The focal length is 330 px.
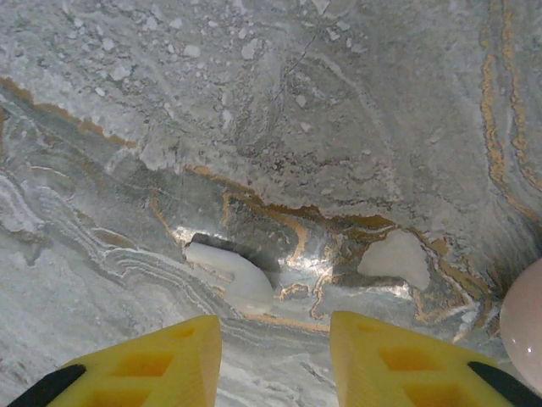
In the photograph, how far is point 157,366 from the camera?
0.237 ft

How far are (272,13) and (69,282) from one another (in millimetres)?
121

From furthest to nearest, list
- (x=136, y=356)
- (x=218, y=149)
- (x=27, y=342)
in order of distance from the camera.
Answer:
1. (x=27, y=342)
2. (x=218, y=149)
3. (x=136, y=356)

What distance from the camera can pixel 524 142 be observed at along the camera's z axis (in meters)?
0.080

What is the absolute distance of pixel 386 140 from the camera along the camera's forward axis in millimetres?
86

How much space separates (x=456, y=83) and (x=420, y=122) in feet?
0.038

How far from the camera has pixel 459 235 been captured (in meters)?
0.092

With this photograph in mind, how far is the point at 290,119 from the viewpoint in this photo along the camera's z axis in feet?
0.292

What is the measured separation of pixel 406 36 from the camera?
0.077m

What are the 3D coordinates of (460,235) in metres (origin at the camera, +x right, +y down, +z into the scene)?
(0.053, 0.009, 0.092)

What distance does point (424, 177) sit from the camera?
0.088 metres

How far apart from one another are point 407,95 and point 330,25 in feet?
0.083

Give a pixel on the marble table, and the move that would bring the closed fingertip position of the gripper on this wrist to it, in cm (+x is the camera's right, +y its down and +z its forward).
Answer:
(340, 102), offset (1.6, -6.2, -0.8)

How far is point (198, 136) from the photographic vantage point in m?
0.096

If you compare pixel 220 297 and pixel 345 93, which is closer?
pixel 345 93

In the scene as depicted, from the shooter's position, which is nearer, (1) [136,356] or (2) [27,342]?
(1) [136,356]

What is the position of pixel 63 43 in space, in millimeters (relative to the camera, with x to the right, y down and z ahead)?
(-59, -45, 93)

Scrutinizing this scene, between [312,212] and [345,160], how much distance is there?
0.018 meters
